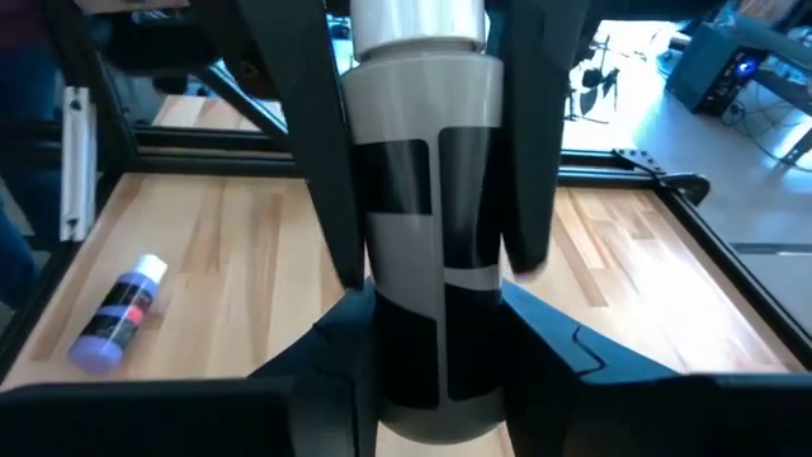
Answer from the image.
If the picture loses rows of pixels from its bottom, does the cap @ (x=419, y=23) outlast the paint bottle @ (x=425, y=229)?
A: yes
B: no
A

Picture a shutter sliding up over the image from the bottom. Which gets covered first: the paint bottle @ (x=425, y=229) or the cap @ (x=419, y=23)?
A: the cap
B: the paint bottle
B

